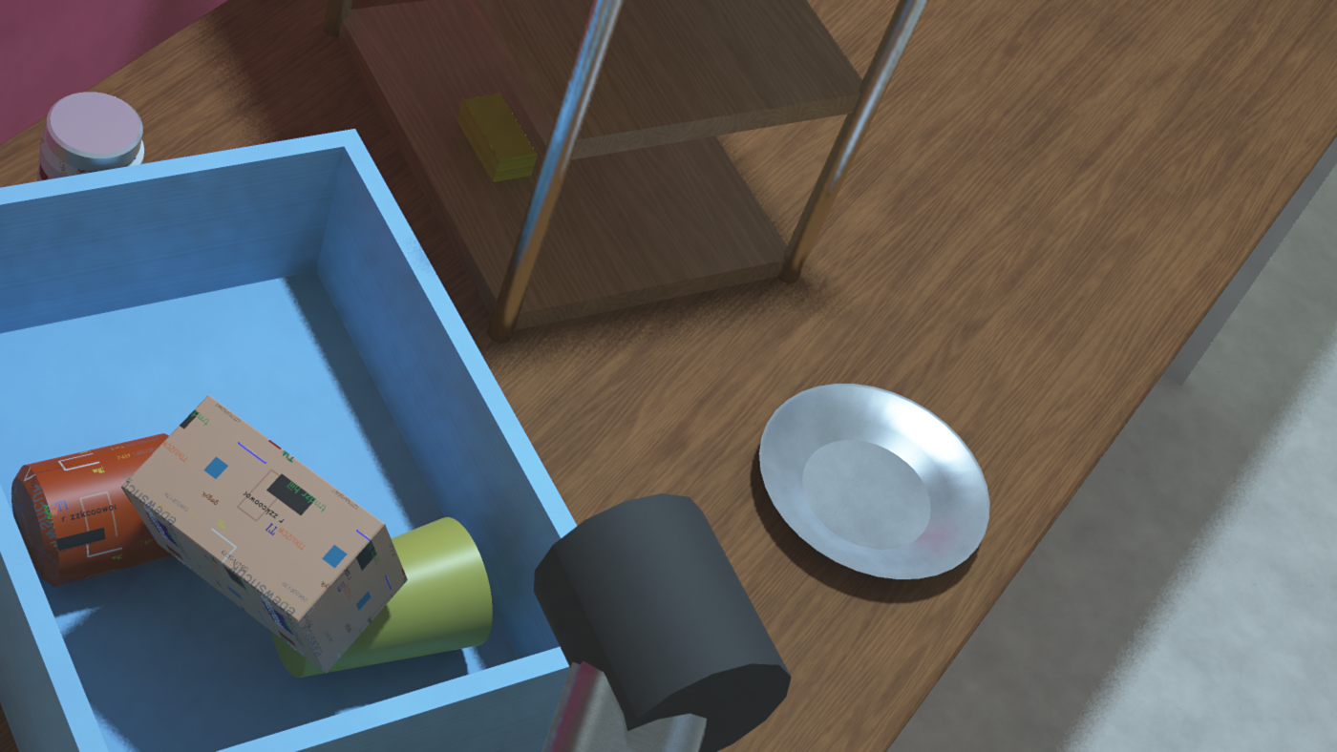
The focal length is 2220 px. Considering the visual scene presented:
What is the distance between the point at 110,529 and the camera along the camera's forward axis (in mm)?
1225

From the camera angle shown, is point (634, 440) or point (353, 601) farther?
point (634, 440)

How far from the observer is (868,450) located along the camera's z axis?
4.898 feet

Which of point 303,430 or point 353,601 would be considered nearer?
point 353,601

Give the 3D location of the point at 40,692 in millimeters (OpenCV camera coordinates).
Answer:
(-316, 159, 1116)

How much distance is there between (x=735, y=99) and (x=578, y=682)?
2.099ft

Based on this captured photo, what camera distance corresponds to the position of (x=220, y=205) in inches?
53.78

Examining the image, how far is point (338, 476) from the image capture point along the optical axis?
53.61 inches

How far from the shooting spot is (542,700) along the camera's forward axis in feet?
3.922

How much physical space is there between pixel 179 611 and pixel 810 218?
52.1cm

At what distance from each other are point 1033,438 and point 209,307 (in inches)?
22.46

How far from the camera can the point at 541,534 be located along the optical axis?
125.1 cm

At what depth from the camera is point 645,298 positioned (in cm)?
152.4

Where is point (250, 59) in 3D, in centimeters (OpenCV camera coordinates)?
(-29.7, -22.5, 157.8)

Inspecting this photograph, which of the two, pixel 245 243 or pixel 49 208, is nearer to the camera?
pixel 49 208

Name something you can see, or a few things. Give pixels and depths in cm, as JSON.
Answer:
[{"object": "block", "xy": [497, 137], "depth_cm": 153.6}]

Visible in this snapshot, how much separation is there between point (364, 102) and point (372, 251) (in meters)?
0.241

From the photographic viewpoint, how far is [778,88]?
4.695 ft
